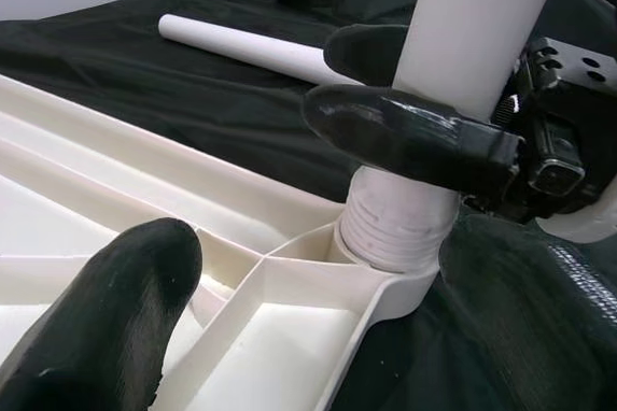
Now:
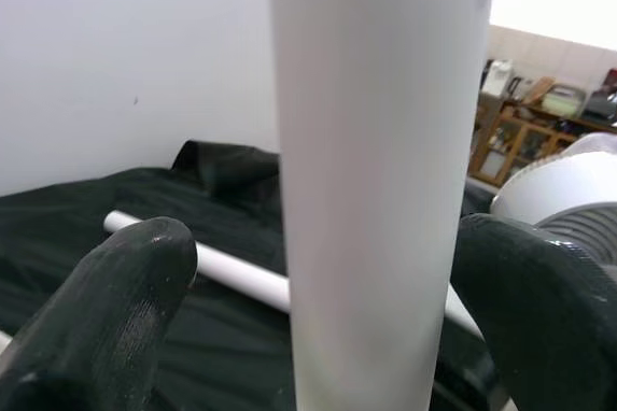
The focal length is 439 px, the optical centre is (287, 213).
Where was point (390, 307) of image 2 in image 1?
moved
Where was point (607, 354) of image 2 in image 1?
on the gripper
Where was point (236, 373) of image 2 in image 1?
[297, 152]
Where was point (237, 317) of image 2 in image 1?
[301, 106]
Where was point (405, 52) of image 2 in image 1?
out of view
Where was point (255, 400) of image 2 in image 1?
[318, 174]
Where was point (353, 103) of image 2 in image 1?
out of view
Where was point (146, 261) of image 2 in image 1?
on the gripper
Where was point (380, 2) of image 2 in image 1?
out of view
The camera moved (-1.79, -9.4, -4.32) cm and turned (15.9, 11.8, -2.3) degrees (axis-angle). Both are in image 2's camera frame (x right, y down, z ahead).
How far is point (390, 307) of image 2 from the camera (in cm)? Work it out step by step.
Same point in image 1: it moved, so can't triangulate
Depth by eye ≈ 8.0 cm
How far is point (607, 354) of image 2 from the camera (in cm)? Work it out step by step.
Same point in image 1: it moves with the camera, so can't triangulate
Depth by eye ≈ 5.8 cm
